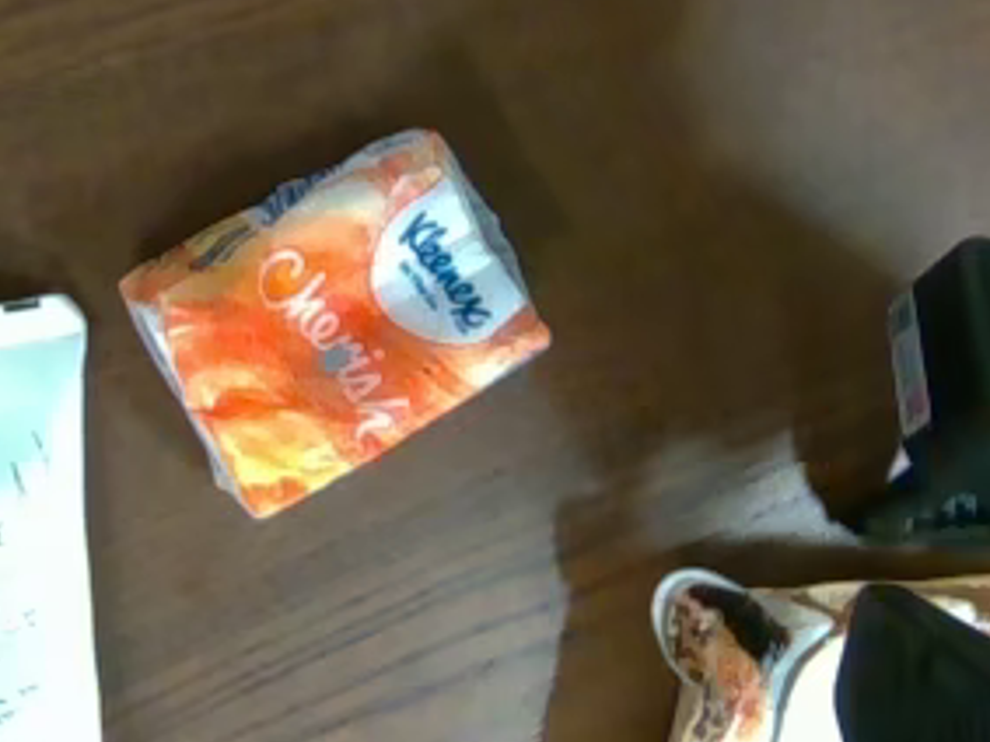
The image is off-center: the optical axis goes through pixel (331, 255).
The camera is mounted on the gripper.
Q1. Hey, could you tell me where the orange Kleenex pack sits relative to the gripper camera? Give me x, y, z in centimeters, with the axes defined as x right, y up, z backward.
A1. 0.2, -1.1, -22.5

